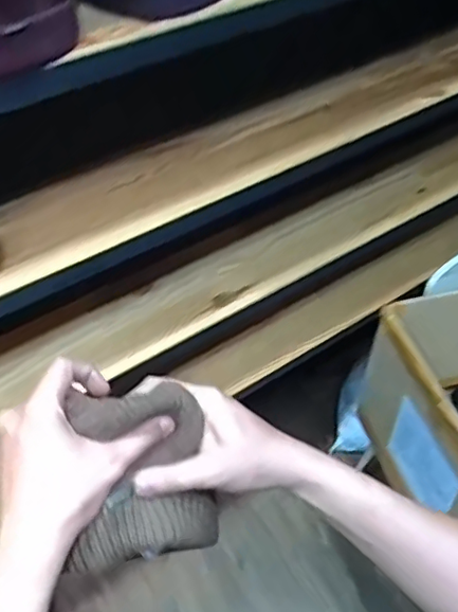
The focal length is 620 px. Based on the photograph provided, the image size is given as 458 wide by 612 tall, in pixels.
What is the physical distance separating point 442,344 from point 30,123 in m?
1.07

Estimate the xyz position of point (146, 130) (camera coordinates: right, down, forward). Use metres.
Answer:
(-0.141, -0.287, 1.115)

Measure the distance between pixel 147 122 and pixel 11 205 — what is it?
27.1cm

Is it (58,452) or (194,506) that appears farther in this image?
(194,506)

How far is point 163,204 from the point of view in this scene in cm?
118.5

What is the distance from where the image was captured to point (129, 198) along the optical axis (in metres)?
1.16

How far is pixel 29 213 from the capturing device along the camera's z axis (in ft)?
3.65

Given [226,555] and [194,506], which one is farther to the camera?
[226,555]

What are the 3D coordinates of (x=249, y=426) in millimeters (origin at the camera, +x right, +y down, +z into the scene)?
(15, 91, 458)

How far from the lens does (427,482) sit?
3.663 feet

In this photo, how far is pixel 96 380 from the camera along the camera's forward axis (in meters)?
0.45

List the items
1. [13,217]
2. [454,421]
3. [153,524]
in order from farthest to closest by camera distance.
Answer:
[13,217], [454,421], [153,524]

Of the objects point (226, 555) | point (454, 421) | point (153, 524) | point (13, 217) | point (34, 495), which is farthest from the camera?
point (226, 555)

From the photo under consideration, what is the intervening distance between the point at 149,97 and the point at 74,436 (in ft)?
2.65

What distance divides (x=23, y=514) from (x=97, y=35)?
495 mm

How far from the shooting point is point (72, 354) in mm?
1153

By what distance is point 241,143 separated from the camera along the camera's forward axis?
1.17m

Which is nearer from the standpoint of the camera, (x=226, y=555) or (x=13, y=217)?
(x=13, y=217)

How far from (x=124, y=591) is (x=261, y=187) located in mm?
1028

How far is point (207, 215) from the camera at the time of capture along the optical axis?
1.22 metres

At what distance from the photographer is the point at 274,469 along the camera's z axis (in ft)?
1.47

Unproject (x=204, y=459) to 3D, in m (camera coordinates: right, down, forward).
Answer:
(-0.018, 0.113, 0.445)

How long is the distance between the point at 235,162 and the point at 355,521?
2.790 ft
